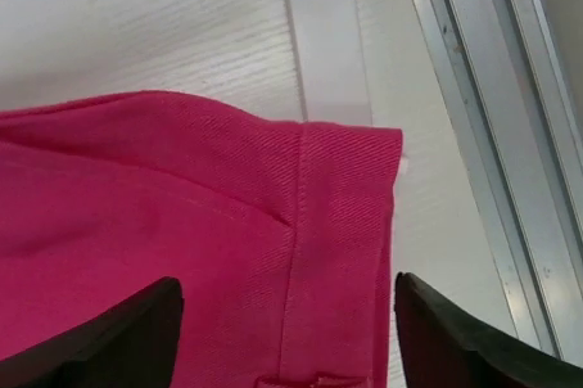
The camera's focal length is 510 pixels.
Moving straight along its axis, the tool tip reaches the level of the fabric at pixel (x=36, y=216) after 61 mm.
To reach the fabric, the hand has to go left.
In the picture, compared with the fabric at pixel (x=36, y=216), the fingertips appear lower.
